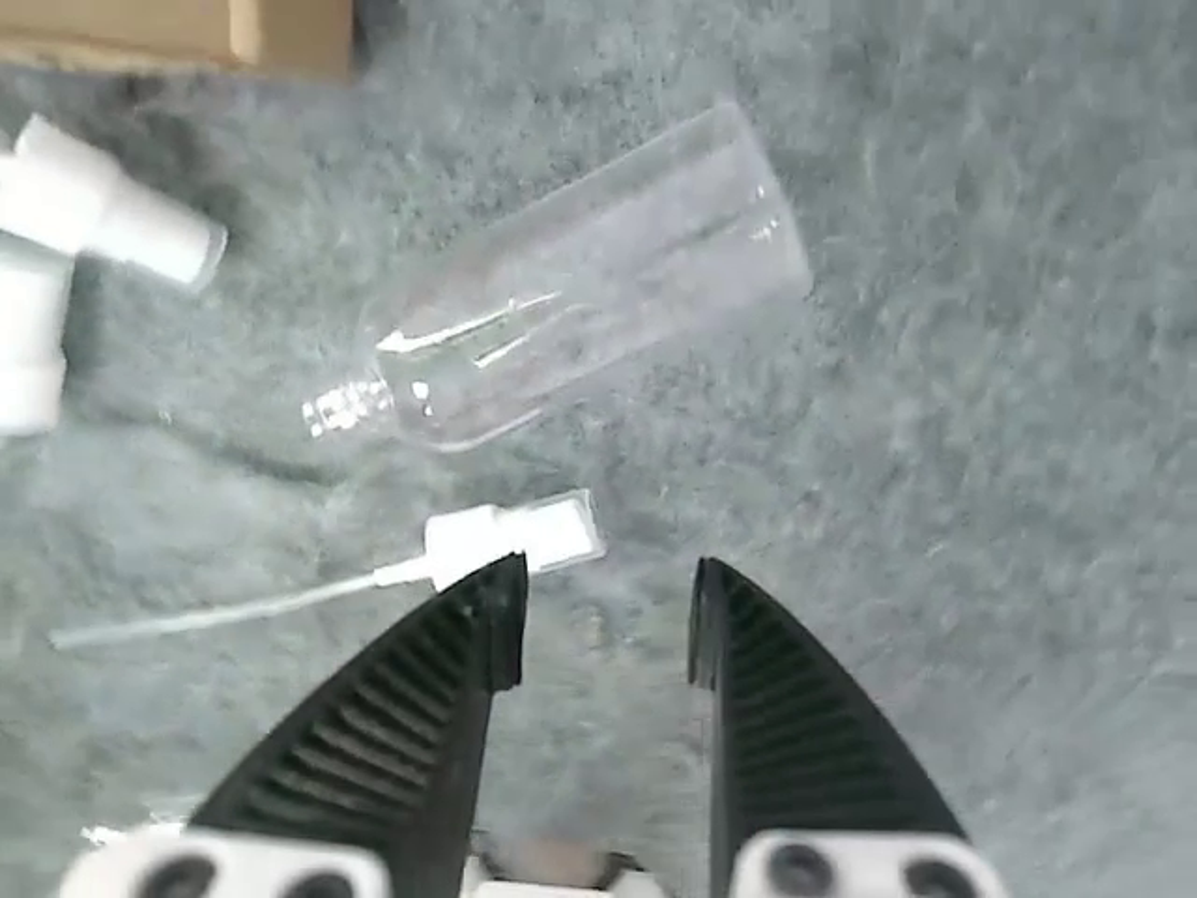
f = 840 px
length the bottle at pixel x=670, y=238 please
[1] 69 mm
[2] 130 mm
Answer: 2
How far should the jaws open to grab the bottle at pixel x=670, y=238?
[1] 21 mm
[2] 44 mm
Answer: 2
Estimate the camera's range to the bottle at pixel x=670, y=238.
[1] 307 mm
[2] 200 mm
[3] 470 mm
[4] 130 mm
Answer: 2
